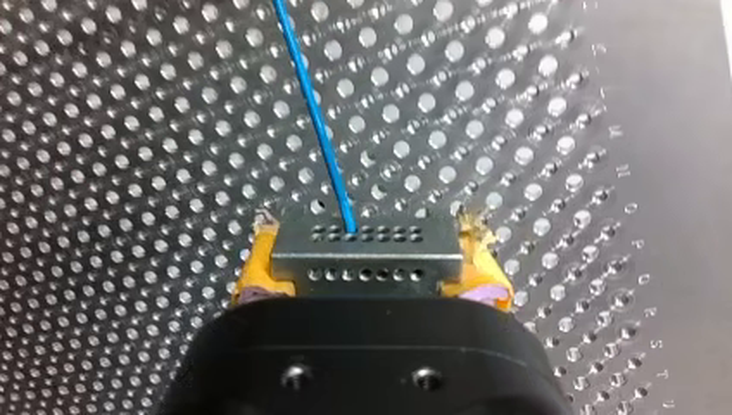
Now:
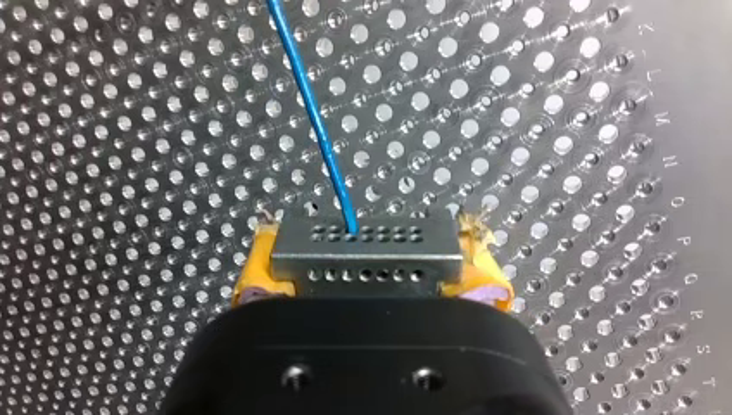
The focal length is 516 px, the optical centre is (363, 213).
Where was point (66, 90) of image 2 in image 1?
[51, 100]
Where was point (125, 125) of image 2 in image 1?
[108, 133]
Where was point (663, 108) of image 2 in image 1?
[616, 121]
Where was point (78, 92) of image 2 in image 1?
[62, 102]
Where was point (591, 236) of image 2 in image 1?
[551, 239]
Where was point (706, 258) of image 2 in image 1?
[657, 260]
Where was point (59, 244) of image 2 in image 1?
[45, 247]
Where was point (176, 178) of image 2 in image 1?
[159, 185]
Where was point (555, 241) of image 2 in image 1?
[518, 244]
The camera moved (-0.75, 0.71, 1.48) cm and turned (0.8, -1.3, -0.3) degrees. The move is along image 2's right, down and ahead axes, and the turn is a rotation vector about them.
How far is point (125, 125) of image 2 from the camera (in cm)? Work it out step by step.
Match in image 1: (108, 133)
Lens distortion: small
With the camera's turn undone = (108, 133) rotated by (-0.8, 1.3, 0.3) degrees = (123, 140)
Disparity in y = 140 - 125 = 15 px
Pixels from centre = 140 - 213 = -73 px
Depth = (focal length · move down - pixels from centre · move ahead) / disparity = (516 · 0.71 - (-73) · 1.48) / 15 = (366.36 - (-108.04)) / 15 = 474.4 / 15 = 31.6 cm
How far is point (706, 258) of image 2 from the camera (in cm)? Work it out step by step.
Match in image 1: (657, 260)
Lens distortion: small
With the camera's turn undone = (657, 260) rotated by (-0.8, 1.3, 0.3) degrees = (673, 270)
Disparity in x = 673 - 706 = -33 px
Pixels from centre = 673 - 363 = 310 px
Depth = (focal length · move right - pixels from centre · move ahead) / disparity = (516 · (-0.75) - 310 · 1.48) / (-33) = (-387 - 458.8) / (-33) = -845.8 / (-33) = 25.6 cm
